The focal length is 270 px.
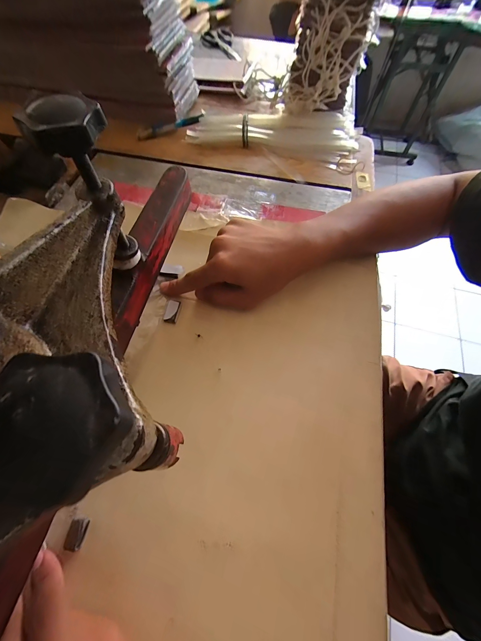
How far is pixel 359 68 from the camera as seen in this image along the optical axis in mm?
472

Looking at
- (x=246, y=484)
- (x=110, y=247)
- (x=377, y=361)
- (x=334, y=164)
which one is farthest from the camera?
(x=334, y=164)

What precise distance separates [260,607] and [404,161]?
292.1cm

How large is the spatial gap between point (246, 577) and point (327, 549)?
0.207 feet

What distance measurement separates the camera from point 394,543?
0.415m

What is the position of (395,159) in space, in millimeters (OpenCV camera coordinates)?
(1290, -1342, 2230)

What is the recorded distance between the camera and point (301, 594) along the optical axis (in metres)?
0.190

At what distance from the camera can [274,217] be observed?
374mm

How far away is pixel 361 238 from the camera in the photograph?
1.030 ft

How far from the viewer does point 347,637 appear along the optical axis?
0.604 feet

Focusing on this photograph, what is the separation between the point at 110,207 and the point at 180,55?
495mm

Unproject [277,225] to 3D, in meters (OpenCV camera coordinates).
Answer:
(0.050, -0.130, 0.364)

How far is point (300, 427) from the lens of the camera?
25.6cm

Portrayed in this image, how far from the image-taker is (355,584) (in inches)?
7.75

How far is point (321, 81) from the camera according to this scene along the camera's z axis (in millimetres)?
456

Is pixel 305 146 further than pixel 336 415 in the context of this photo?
Yes

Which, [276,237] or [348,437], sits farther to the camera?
[276,237]

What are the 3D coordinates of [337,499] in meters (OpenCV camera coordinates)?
(0.081, 0.149, 0.223)

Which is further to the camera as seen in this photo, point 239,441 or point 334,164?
point 334,164

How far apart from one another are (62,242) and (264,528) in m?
0.239

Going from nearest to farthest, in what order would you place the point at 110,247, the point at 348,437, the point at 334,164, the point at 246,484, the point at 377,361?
the point at 110,247
the point at 246,484
the point at 348,437
the point at 377,361
the point at 334,164

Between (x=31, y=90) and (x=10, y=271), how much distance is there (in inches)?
25.17

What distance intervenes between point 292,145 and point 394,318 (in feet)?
4.190
